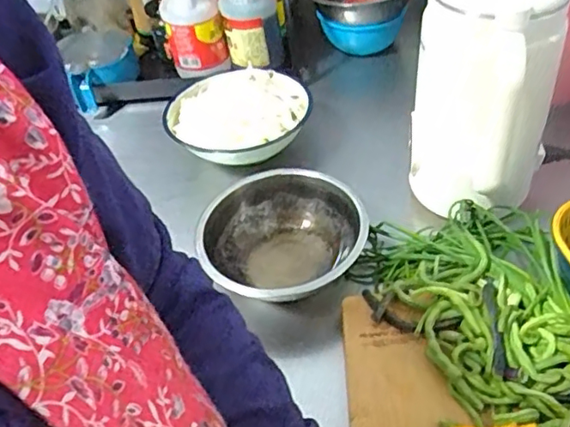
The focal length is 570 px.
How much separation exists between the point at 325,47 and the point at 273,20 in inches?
5.42

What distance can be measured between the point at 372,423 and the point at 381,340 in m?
0.085

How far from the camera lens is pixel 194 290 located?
36.5 centimetres

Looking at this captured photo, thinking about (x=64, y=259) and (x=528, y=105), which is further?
(x=528, y=105)

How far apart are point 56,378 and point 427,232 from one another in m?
0.552

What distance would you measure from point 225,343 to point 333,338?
28.3 cm

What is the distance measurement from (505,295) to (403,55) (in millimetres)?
532

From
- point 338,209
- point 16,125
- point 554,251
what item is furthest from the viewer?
point 338,209

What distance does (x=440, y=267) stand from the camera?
62.3cm

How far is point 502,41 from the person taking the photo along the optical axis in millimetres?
516

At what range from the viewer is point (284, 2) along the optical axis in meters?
0.922

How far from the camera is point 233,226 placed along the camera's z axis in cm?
70.2

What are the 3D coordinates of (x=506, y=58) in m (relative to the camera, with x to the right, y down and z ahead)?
(0.211, -0.147, 0.525)

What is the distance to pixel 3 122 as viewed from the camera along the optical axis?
7.89 inches

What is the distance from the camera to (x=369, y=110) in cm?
90.9

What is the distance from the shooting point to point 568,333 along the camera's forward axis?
0.488 m

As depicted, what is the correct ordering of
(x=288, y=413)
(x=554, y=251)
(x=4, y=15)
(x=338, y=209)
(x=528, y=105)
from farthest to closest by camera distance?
(x=338, y=209)
(x=528, y=105)
(x=554, y=251)
(x=288, y=413)
(x=4, y=15)

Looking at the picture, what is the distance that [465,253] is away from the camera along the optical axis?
0.606 metres

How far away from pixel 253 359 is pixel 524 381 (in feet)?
0.838

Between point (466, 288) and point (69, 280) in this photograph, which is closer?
point (69, 280)

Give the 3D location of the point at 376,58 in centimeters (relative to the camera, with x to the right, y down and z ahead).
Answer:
(15.9, -26.4, 97.2)

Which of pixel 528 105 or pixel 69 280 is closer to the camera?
pixel 69 280

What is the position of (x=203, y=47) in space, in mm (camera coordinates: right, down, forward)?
(-124, -260, 934)
